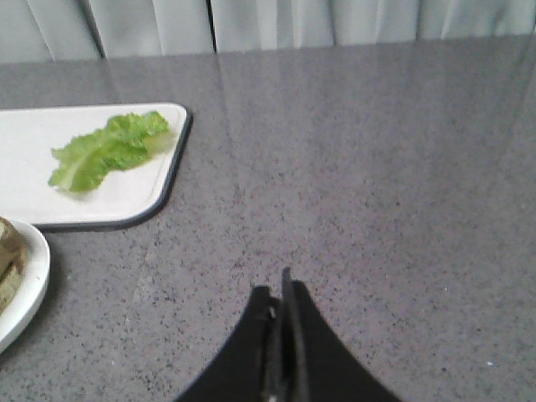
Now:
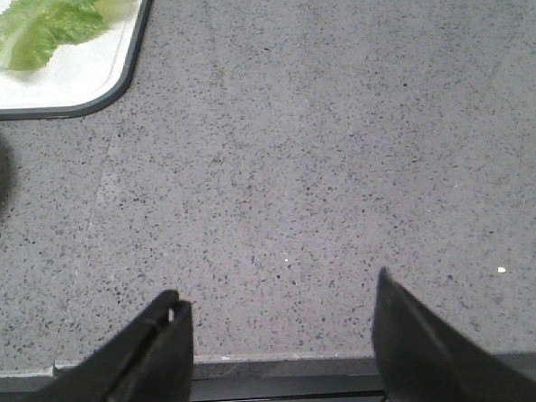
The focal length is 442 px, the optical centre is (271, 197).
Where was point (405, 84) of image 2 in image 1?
[398, 203]
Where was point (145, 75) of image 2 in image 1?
[179, 195]
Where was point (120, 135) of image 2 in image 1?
[156, 244]
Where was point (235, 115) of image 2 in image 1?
[253, 227]
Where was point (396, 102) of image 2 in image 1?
[390, 218]
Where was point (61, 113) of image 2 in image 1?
[108, 226]
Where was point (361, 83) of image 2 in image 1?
[361, 201]
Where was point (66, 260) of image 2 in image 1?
[104, 351]
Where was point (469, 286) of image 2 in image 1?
[461, 378]
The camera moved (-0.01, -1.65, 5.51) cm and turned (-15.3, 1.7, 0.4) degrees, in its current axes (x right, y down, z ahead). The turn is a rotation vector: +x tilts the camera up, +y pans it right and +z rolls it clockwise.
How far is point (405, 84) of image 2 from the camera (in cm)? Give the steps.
In image 1: (398, 203)
Lens distortion: small
Corrected for the turn = (398, 203) rotated by (15.3, -1.7, -0.4) degrees = (387, 82)
Shift in x = 387 - 405 = -18 px
Pixels from centre = 387 - 271 = 116 px
Depth = (focal length * move right - pixels from centre * move ahead) / shift = (442 * (-0.01) - 116 * 5.51) / (-18) = (-4.42 - 639.16) / (-18) = -643.58 / (-18) = 35.8 cm
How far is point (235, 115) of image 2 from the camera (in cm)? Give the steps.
In image 1: (253, 227)
Lens distortion: small
Corrected for the turn = (253, 227) rotated by (15.3, -1.7, -0.4) degrees = (239, 108)
Shift in y = 108 - 115 = -7 px, too small to triangulate
Estimated depth ~ 35.6 cm
